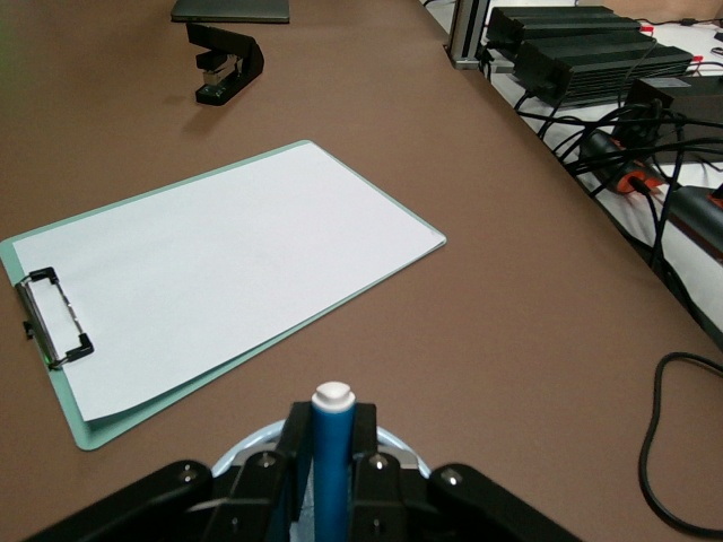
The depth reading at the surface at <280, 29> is 78.4 centimeters.
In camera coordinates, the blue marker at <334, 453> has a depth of 14.9 centimeters.
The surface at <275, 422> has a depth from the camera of 25.3 centimeters.
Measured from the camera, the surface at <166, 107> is 54.3 centimeters away.
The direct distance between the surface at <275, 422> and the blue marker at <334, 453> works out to 11.4 centimeters.
